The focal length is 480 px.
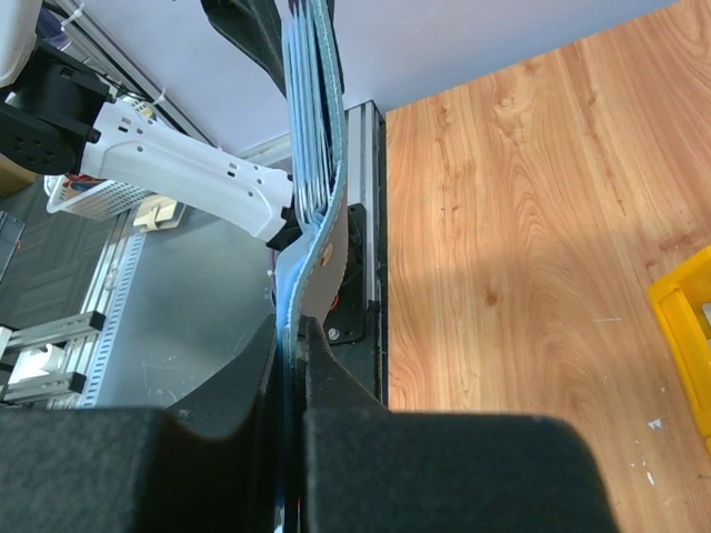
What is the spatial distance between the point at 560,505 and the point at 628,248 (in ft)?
1.66

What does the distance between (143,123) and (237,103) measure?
0.37m

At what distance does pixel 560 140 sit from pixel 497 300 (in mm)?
211

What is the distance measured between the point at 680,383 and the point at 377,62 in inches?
21.47

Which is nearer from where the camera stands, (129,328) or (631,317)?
(631,317)

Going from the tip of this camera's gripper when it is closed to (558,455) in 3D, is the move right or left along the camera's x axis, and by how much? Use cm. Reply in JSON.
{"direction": "right", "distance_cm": 3.3}

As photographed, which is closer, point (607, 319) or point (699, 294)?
point (699, 294)

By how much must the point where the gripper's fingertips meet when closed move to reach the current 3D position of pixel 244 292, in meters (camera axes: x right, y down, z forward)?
(-0.139, 0.018, 0.523)

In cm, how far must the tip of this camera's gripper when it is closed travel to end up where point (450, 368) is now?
36.7

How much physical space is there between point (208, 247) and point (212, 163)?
338mm

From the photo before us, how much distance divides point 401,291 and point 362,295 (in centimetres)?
4.6

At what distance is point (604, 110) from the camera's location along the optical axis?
1.843 feet

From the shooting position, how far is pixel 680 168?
1.607 feet

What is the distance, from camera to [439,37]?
26.23 inches

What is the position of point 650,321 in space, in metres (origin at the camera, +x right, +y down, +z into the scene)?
(0.252, 0.047, 0.433)

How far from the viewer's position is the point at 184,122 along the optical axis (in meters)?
0.77

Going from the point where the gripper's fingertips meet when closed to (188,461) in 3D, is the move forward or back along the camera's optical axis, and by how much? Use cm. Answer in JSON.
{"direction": "back", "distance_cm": 10.7}

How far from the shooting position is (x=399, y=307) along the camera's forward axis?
55.0 cm

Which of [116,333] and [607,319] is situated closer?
[607,319]

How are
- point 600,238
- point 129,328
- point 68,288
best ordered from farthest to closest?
point 68,288, point 129,328, point 600,238

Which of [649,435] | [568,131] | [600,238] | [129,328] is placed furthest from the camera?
[129,328]

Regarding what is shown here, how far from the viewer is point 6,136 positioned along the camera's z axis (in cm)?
35.9

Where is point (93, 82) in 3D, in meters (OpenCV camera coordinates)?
(-0.232, -0.163, 0.400)

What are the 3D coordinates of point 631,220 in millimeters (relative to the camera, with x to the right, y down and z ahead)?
(265, -45, 485)

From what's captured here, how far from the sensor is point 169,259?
797 millimetres

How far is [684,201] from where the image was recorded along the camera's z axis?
0.47 meters

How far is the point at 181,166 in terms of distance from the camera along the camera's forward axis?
0.43 metres
